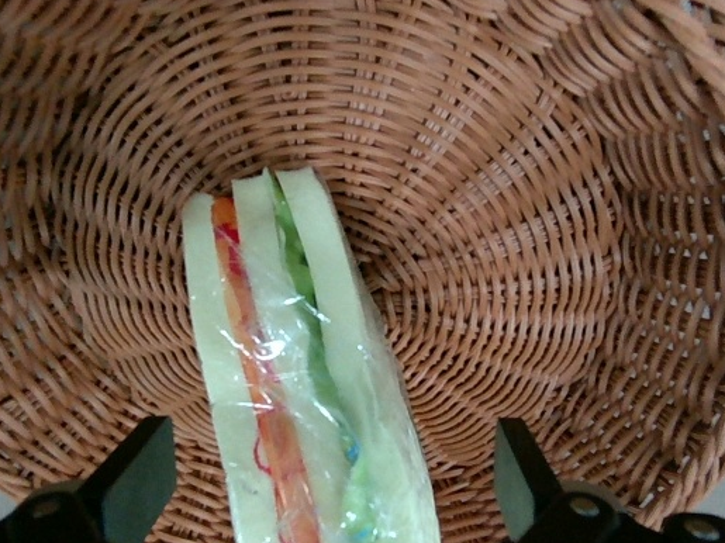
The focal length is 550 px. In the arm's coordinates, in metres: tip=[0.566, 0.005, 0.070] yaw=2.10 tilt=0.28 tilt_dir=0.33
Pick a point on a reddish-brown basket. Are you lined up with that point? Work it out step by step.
Reddish-brown basket: at (601, 187)
Where the gripper would land: (339, 425)
Offset right in the image ≈ 0.087 m
Offset up in the image ≈ 0.055 m
Image right, in the arm's axes = (cos(yaw), sin(yaw)) = (cos(2.10), sin(2.10)) = (-0.505, 0.863)
Image up, in the arm's axes = (-sin(yaw), cos(yaw)) = (-0.863, -0.505)
Move = offset right × image right + offset up × image up = 0.087 × (-0.505, 0.863) + 0.055 × (-0.863, -0.505) = (-0.091, 0.047) m
Goal = tip + move = (0.566, 0.005) + (-0.091, 0.047) = (0.475, 0.052) m
Length of the move = √((-0.091)² + 0.047²) = 0.102 m
Lined up (within 0.02 m)? 0.102 ≥ 0.02, so no
